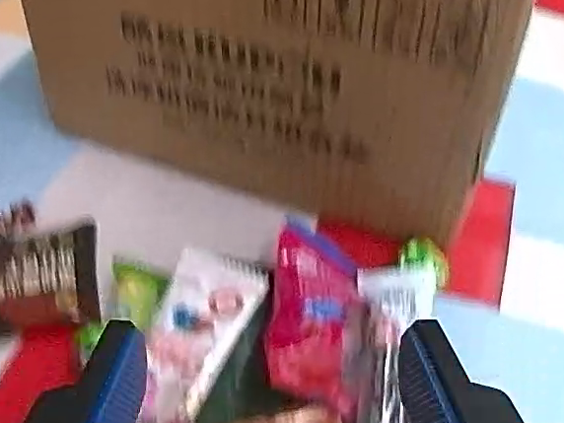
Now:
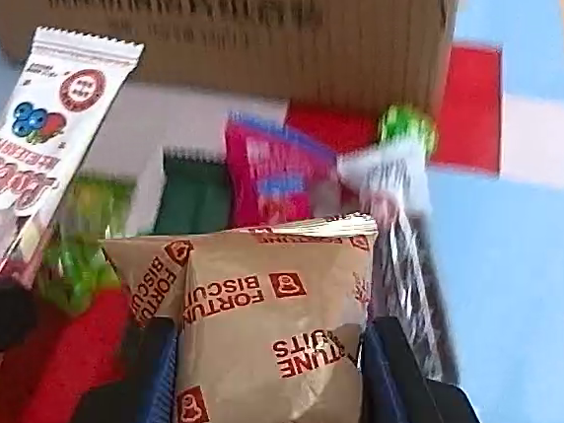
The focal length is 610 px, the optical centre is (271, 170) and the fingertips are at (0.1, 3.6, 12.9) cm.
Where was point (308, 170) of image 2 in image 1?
[339, 296]
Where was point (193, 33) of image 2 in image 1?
[244, 144]
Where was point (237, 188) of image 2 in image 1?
[276, 299]
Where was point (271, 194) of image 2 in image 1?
[315, 316]
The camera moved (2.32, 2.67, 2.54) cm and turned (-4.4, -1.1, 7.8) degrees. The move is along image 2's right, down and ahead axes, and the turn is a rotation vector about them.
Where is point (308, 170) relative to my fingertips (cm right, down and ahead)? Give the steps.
In image 1: (339, 296)
Lens distortion: small
With the camera's turn undone = (339, 296) rotated by (4.4, 1.1, -7.8) degrees = (363, 237)
Disparity in y = 237 - 170 = 67 px
Pixels from centre = 237 - 170 = 67 px
Depth = (focal length * move down - pixels from centre * move ahead) / disparity = (610 * 2.67 - 67 * 2.54) / 67 = (1628.7 - 170.18) / 67 = 1458.52 / 67 = 21.8 cm
Right of the camera = (x - centre x) * depth / focal length = (308 - 271) * 21.8 / 610 = 1.3 cm
Down from the camera = (y - centre y) * depth / focal length = (170 - 170) * 21.8 / 610 = 0.0 cm
Offset = (right, down, depth) - fingertips = (1.3, 0.0, 21.8) - (0.1, 3.6, 12.9) = (1.2, -3.6, 8.9) cm
Would the fingertips close on that exact spot? no
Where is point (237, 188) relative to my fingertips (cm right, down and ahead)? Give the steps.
In image 1: (276, 299)
Lens distortion: small
With the camera's turn undone = (276, 299) rotated by (4.4, 1.1, -7.8) degrees = (302, 248)
Disparity in x = 302 - 237 = 65 px
Pixels from centre = 302 - 271 = 31 px
Depth = (focal length * move right - pixels from centre * move ahead) / disparity = (610 * 2.32 - 31 * 2.54) / 65 = (1415.2 - 78.74) / 65 = 1336.46 / 65 = 20.6 cm
Right of the camera = (x - centre x) * depth / focal length = (237 - 271) * 20.6 / 610 = -1.1 cm
Down from the camera = (y - centre y) * depth / focal length = (188 - 170) * 20.6 / 610 = 0.6 cm
Offset = (right, down, depth) - fingertips = (-1.1, 0.6, 20.6) - (0.1, 3.6, 12.9) = (-1.2, -3.0, 7.7) cm
Would the fingertips close on that exact spot? no
